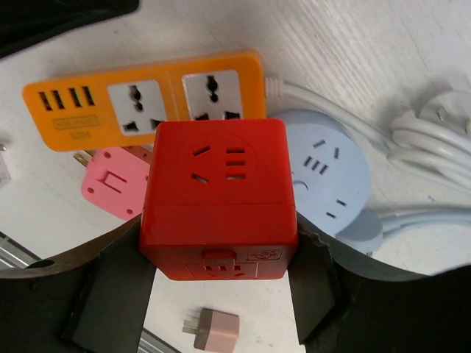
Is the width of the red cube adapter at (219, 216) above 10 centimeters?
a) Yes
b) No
b
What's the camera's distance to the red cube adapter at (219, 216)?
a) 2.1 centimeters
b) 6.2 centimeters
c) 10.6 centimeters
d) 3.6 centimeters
c
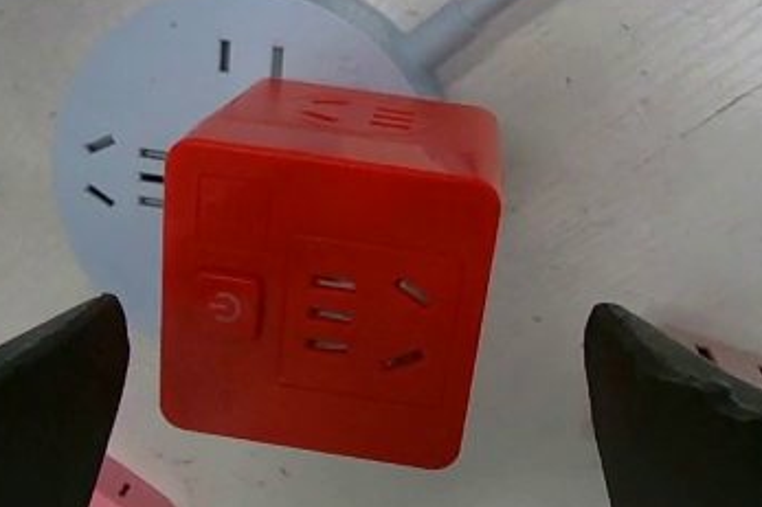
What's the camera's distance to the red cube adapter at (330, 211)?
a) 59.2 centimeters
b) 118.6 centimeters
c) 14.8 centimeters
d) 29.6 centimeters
c
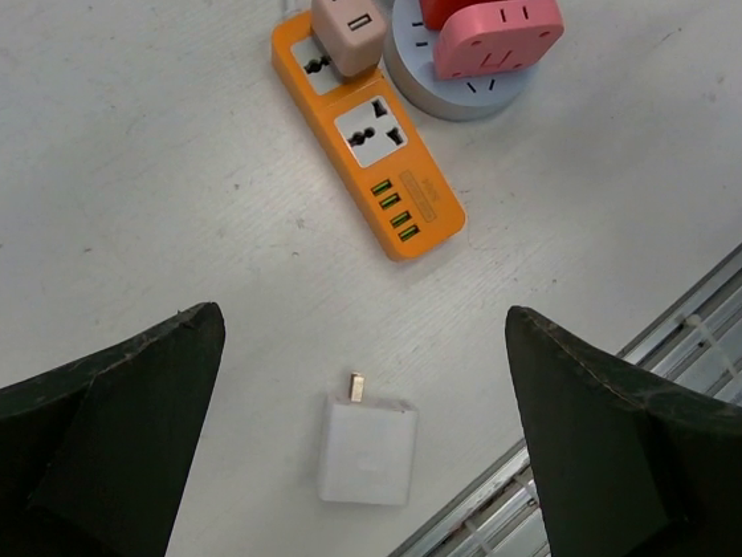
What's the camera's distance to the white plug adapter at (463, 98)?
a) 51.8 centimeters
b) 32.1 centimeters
b
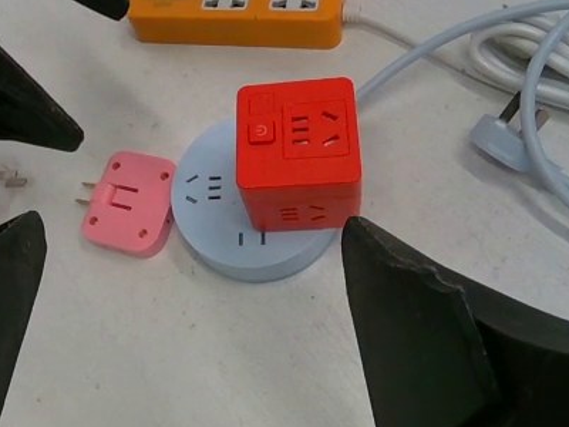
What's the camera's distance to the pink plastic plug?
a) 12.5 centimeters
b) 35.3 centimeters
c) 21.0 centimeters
b
